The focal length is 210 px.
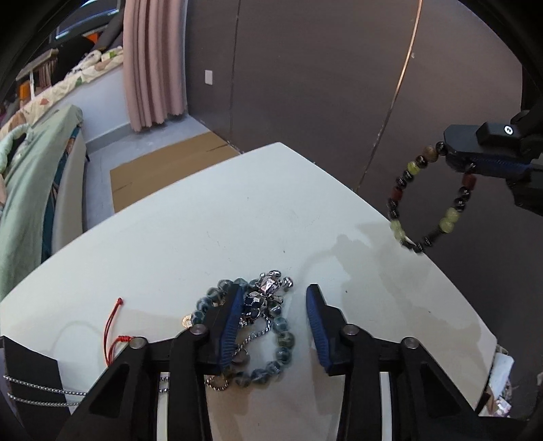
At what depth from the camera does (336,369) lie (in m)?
0.066

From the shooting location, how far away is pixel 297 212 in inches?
7.12

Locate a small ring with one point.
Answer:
(217, 383)

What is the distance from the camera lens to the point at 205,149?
1030mm

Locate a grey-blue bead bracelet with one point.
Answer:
[283,343]

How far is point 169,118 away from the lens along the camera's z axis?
1.305 metres

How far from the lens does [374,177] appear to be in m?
0.523

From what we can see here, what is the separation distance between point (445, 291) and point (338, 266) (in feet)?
0.376

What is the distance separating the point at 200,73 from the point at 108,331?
1399mm

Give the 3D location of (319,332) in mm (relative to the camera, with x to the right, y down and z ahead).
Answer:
(21, 43, 85)

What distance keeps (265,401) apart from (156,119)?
1.594 metres

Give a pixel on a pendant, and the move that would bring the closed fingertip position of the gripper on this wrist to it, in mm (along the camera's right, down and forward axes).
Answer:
[270, 287], offset (-2, -2, 1)

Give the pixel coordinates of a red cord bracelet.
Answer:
(124, 339)

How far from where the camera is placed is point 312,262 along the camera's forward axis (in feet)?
0.499

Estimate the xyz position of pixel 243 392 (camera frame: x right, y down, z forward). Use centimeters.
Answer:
(-1.7, 9.0, 9.4)

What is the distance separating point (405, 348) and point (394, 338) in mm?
73

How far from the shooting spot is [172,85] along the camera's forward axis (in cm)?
102.8

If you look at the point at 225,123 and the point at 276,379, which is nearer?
the point at 276,379

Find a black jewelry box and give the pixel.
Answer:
(31,380)

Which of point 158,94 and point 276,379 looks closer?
point 276,379

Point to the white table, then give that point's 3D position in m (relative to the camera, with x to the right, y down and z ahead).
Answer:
(238,221), at (-0.029, -0.012, 0.169)

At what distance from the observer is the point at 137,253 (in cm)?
13.9

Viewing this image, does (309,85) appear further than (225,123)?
No
